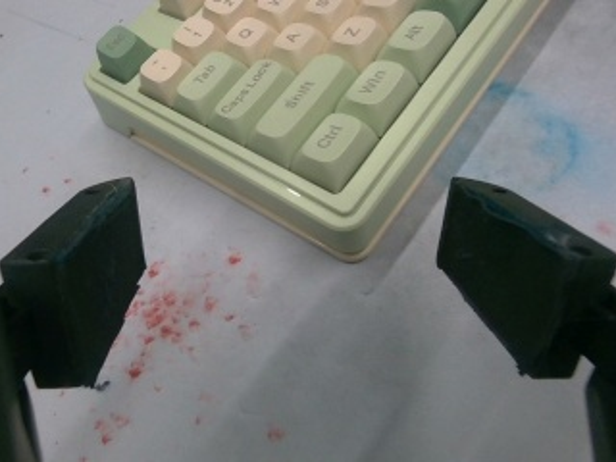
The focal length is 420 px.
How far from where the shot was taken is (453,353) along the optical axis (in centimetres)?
11.8

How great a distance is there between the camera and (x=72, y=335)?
70 millimetres

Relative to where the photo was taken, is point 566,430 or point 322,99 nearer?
point 566,430

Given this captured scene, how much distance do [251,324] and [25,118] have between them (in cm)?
18.6

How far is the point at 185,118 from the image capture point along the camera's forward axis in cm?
14.7

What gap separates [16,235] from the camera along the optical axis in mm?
177

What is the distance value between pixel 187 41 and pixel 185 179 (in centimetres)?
5.3

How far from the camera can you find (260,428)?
0.119 meters

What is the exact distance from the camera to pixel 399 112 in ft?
0.442

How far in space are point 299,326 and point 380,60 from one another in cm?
8.9

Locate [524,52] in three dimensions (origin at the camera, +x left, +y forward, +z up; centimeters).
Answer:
(-7.8, 15.9, 6.5)

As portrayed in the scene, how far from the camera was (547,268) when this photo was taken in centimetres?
7.6

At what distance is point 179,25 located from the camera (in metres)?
0.170

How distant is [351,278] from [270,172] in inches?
1.66

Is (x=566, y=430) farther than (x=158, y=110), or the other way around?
(x=158, y=110)

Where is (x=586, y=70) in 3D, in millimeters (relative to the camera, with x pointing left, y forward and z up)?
(-94, 150, 55)

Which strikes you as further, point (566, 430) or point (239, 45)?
point (239, 45)

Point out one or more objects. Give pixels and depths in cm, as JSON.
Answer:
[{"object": "keyboard", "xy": [295, 95], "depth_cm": 13.5}]
